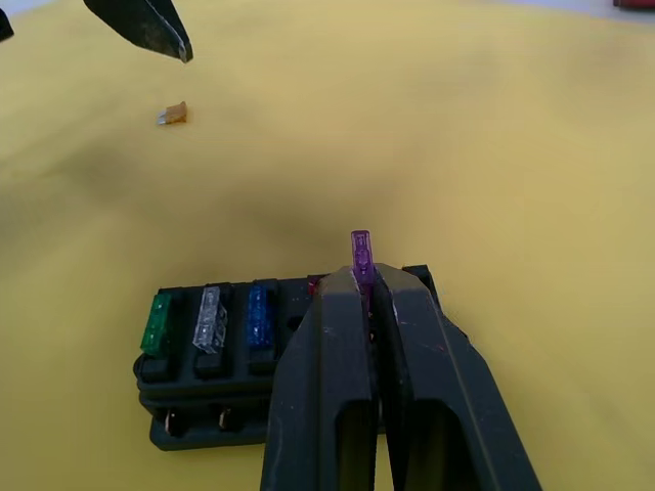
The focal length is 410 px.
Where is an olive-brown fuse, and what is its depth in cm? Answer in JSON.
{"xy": [172, 114], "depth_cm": 26.2}
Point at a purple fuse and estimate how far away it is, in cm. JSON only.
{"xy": [360, 258], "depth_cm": 9.7}
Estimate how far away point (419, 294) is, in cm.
7.6
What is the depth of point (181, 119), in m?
0.257
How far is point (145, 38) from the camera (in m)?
0.123
